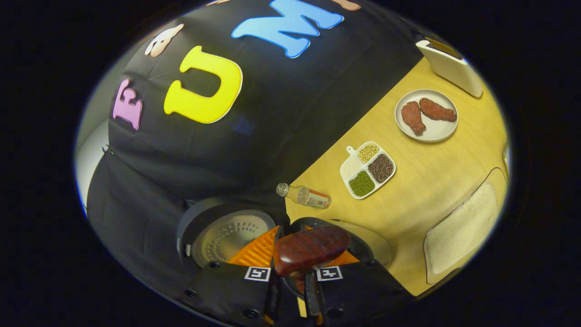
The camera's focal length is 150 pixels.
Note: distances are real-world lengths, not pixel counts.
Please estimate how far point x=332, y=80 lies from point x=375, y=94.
197 millimetres

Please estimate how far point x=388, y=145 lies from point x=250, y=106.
477 millimetres

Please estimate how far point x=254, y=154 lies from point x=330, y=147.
323 millimetres

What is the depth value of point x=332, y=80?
417 millimetres

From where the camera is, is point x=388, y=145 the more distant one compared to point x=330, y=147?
no

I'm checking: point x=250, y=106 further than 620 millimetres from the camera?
no

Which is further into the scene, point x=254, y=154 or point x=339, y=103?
point x=254, y=154

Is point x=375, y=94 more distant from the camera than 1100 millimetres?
no

